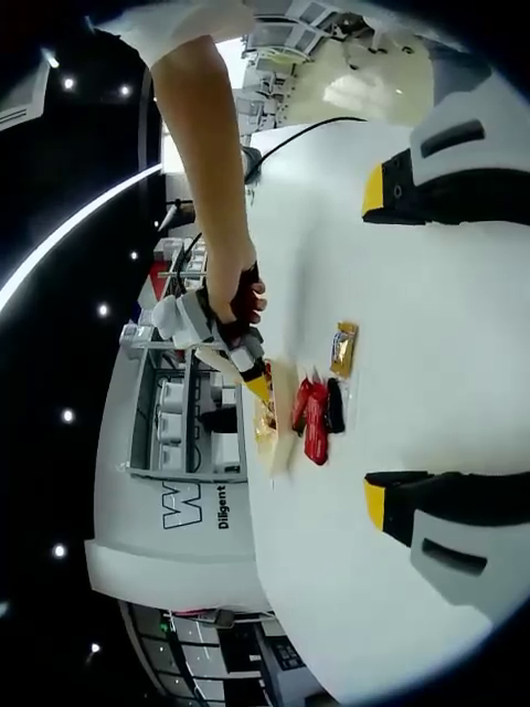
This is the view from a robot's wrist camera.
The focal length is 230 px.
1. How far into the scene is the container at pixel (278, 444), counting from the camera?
Approximately 303 mm.
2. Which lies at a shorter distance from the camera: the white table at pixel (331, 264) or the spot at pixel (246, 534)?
Closer: the white table at pixel (331, 264)
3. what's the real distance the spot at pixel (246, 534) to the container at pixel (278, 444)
2533 mm
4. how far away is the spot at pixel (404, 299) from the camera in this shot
Estimated at 122 mm.
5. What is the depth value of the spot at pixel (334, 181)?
Maybe 195 mm.
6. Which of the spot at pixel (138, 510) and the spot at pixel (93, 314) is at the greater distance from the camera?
It would be the spot at pixel (93, 314).
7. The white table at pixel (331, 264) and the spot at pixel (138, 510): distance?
Just about 2988 mm.
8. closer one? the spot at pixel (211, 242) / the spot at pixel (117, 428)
the spot at pixel (211, 242)
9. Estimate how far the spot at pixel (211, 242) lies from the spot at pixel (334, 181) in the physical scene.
The distance is about 159 mm.
